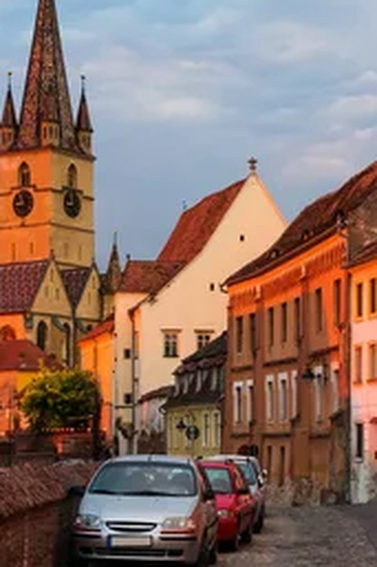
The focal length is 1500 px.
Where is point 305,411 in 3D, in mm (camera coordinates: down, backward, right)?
(4951, -57954, 4519)

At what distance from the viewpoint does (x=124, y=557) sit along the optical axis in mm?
18020

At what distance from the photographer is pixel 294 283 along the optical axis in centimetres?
6020

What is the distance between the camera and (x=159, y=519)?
18148 millimetres

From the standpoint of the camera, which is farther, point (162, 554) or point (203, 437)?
point (203, 437)

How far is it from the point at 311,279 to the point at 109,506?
39.5 metres

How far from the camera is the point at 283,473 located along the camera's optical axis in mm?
61381

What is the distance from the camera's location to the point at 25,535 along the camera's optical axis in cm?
1647

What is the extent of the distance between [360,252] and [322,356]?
6.07 metres

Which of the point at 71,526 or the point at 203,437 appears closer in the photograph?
the point at 71,526

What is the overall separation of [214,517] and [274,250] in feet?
146

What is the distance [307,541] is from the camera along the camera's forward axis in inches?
1033

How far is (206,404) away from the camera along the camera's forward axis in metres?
76.2

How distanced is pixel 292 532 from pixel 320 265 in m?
27.0

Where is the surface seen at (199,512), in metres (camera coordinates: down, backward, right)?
(2.84, -18.54, 0.14)

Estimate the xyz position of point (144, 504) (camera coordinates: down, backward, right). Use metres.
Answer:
(2.71, -18.45, -0.54)

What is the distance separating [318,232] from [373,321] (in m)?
8.33

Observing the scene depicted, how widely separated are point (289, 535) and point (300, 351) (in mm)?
30135

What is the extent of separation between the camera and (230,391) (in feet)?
231

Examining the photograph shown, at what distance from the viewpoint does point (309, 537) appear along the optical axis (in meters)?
27.6

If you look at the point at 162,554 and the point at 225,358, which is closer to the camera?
the point at 162,554
